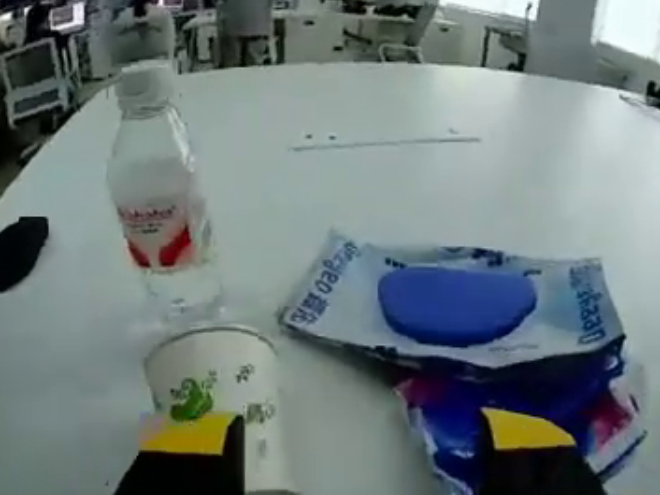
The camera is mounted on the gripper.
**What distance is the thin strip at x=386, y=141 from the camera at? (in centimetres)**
53.7 cm

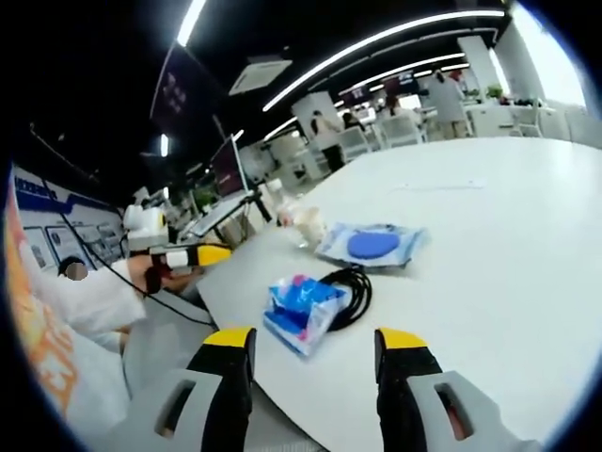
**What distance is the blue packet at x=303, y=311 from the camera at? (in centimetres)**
25.8 cm

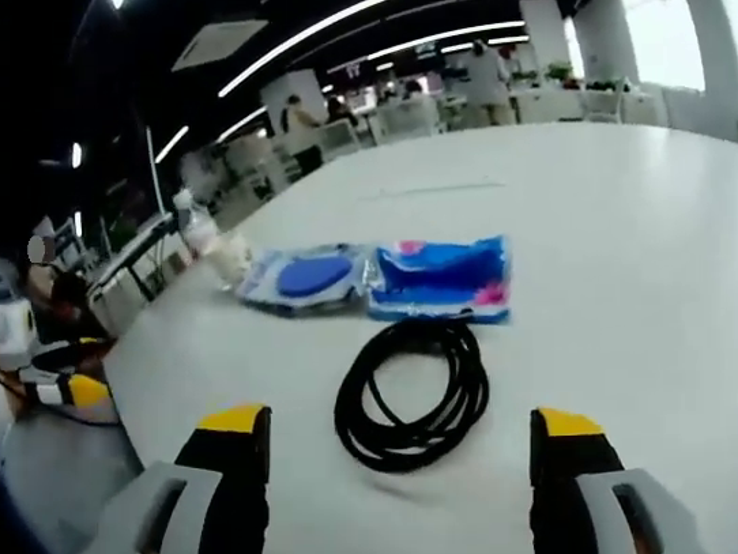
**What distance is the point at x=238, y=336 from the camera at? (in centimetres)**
31.5 cm

